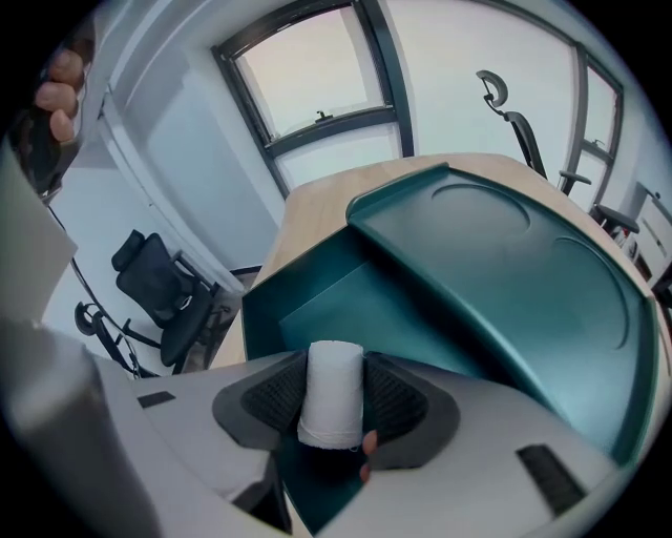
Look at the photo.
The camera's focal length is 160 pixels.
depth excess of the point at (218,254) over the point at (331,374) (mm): 1226
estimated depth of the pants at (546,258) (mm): no pants visible
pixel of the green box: (305,299)
